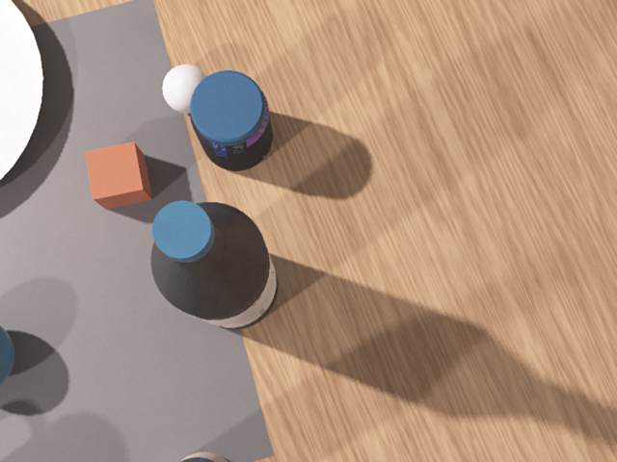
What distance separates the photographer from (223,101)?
63.9cm

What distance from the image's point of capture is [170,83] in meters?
0.699

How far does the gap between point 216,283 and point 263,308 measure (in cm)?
15.6

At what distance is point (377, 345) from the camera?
0.701 meters

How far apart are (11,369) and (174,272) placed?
268 mm

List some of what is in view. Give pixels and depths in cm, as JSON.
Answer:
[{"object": "block", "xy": [119, 175], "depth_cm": 68.2}, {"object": "jar", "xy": [231, 120], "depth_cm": 63.7}]

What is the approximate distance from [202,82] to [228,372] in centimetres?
24.8

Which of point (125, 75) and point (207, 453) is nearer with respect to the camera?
point (207, 453)

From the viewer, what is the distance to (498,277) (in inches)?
27.99

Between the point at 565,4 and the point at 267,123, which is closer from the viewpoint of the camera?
the point at 267,123

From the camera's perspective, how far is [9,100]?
2.387ft

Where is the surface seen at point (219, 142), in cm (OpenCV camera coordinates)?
(-7.1, -7.0, 64.1)

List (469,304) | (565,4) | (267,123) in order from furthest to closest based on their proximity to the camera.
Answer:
(565,4)
(469,304)
(267,123)

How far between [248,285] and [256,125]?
0.569 ft

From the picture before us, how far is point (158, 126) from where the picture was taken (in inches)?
28.88

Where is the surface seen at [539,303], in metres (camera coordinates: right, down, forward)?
(0.202, 0.064, 0.707)

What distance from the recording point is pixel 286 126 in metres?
0.734

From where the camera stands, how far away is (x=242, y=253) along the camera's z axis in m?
0.495
